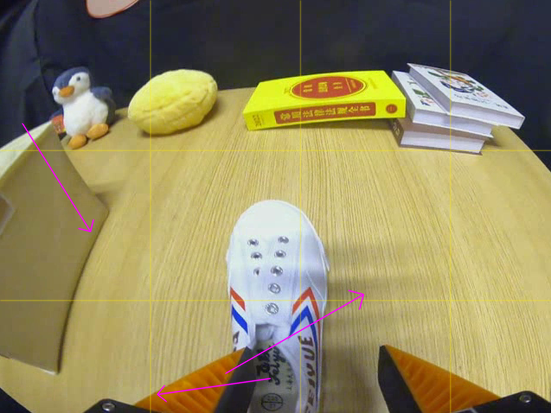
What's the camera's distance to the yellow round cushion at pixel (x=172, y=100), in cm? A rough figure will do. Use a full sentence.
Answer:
The camera depth at the yellow round cushion at pixel (x=172, y=100) is 44cm.
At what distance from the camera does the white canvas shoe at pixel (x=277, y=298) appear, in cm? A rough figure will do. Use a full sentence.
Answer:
The white canvas shoe at pixel (x=277, y=298) sits 19cm from the camera.
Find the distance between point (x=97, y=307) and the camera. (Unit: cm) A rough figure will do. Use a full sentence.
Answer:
Relative to the camera, point (x=97, y=307) sits at a depth of 26cm.
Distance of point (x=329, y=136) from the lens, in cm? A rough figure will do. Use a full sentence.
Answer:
The camera is separated from point (x=329, y=136) by 43cm.
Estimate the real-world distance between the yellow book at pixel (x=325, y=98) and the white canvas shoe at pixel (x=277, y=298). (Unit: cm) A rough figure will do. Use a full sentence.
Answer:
Measured in 3D, the distance from the yellow book at pixel (x=325, y=98) to the white canvas shoe at pixel (x=277, y=298) is 37cm.
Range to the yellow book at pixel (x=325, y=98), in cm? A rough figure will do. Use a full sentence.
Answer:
The distance between the lens and the yellow book at pixel (x=325, y=98) is 42cm.
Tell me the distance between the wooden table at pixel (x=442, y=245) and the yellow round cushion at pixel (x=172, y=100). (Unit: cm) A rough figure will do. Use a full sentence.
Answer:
The estimated distance from the yellow round cushion at pixel (x=172, y=100) to the wooden table at pixel (x=442, y=245) is 48cm.
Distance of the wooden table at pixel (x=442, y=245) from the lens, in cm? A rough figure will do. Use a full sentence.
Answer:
From where the picture was taken, the wooden table at pixel (x=442, y=245) is about 27cm away.
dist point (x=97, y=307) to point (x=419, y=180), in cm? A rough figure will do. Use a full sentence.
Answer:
distance from point (x=97, y=307) to point (x=419, y=180) is roughly 44cm
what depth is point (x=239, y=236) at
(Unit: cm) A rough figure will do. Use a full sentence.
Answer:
The distance from the camera to point (x=239, y=236) comes out to 24cm.
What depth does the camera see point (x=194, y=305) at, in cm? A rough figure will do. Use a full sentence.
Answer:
Point (x=194, y=305) has a depth from the camera of 25cm.
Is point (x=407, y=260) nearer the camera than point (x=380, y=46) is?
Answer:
Yes
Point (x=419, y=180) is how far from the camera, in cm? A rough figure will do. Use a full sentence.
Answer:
The distance from the camera to point (x=419, y=180) comes out to 34cm.
